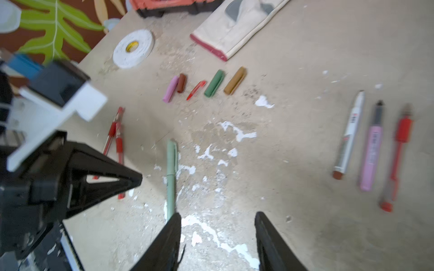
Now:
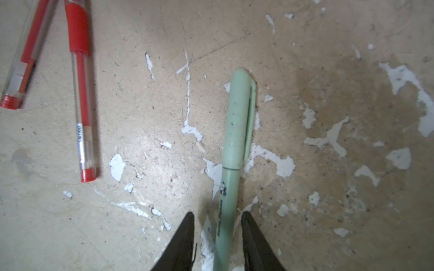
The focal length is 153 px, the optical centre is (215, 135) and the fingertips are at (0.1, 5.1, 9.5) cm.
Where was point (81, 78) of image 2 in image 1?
[119, 161]
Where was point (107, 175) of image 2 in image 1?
[127, 195]
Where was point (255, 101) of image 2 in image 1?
[177, 149]
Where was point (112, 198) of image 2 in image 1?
[129, 204]
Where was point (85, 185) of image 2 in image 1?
[119, 203]
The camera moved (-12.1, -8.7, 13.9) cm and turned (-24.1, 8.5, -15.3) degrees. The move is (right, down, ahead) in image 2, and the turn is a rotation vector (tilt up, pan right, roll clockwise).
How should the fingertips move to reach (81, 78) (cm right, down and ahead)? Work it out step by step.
Same point in image 1: (119, 161)
Lens distortion: small, but non-square pixels can throw off triangulation
Depth by eye ≈ 10.3 cm
Right of the camera ≈ -9.1 cm
Down from the camera ≈ -3.5 cm
From the fingertips = (right, down, depth) - fingertips = (-9.1, -3.5, 10.3) - (0.1, 5.1, 9.5) = (-9.2, -8.6, 0.8) cm
Is that point where the fingertips would close? no
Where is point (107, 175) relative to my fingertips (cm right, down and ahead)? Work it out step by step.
Same point in image 1: (127, 195)
Lens distortion: small
With the camera's turn undone = (127, 195) rotated by (24.1, -8.5, 15.3) degrees = (93, 101)
Parallax in y = 101 - 175 = -74 px
Pixels from centre = 101 - 135 = -34 px
Depth = (focal length * move down - pixels from centre * move ahead) / parallax = (153 * (-8.7) - (-34) * 13.9) / (-74) = (-1331.1 - (-472.6)) / (-74) = -858.5 / (-74) = 11.6 cm
Right of the camera ≈ -8.3 cm
Down from the camera ≈ 2.8 cm
From the fingertips = (right, down, depth) - fingertips = (-8.3, 2.8, 11.6) - (0.1, 5.1, 9.5) = (-8.4, -2.3, 2.1) cm
Is that point where the fingertips would close? no
